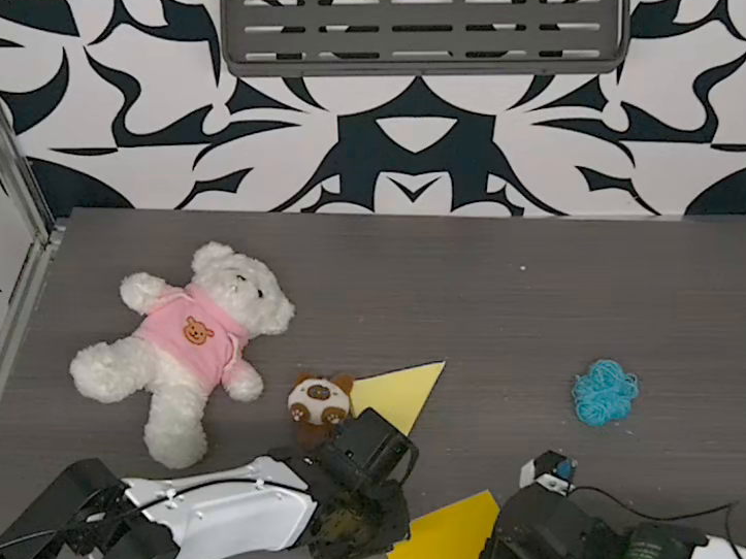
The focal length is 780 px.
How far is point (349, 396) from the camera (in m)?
1.00
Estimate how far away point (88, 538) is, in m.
0.51
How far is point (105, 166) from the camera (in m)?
1.18
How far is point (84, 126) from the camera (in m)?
1.13
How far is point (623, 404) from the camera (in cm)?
99.5
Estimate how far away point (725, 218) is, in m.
1.26
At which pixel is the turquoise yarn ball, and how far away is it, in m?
(603, 395), 0.999 m
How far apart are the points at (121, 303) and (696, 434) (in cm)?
74.8
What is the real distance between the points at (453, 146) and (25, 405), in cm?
69.6
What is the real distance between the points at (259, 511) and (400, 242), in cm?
70.3
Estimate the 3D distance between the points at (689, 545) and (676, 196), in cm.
77.8
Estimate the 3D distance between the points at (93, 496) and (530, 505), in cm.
37.2
